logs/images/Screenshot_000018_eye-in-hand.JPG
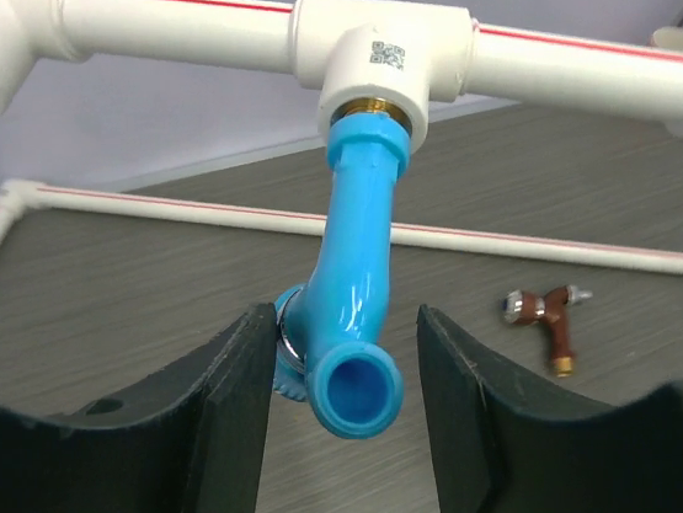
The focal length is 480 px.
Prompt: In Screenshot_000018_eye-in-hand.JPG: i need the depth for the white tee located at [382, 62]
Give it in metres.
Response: Approximately 0.154 m.

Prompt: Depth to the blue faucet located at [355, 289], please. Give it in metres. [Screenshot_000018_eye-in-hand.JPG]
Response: 0.123 m from the camera.

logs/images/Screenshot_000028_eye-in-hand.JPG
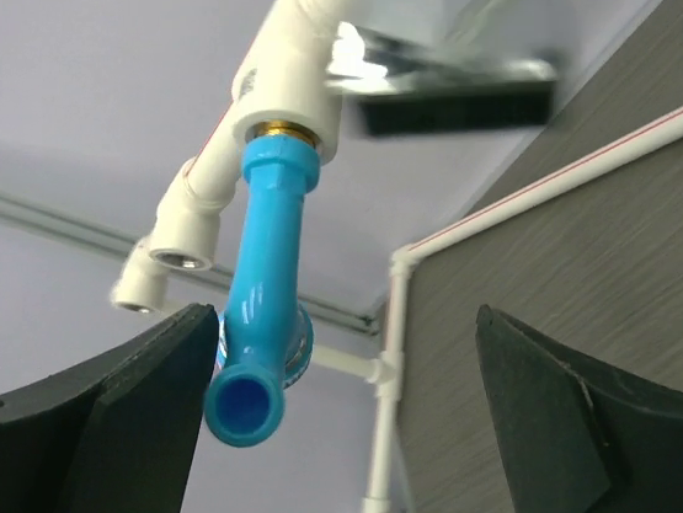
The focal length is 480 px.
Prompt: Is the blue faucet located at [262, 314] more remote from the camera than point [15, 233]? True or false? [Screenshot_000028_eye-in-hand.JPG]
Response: false

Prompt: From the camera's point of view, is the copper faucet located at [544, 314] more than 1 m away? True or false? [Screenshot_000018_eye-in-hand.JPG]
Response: false

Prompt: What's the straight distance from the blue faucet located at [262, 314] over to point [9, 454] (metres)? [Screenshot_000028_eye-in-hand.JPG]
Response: Somewhere around 0.083 m.

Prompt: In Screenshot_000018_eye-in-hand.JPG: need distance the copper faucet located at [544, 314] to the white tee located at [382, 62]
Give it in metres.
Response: Estimated: 0.440 m.

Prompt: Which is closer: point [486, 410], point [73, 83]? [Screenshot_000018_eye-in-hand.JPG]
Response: Closer: point [486, 410]

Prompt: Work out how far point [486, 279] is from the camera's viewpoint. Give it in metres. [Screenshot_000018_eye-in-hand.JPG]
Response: Somewhere near 0.571 m.

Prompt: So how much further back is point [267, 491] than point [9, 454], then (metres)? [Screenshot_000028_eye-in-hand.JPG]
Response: Point [267, 491] is farther by 0.516 m.

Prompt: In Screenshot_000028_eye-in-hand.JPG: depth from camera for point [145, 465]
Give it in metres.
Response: Depth: 0.099 m.

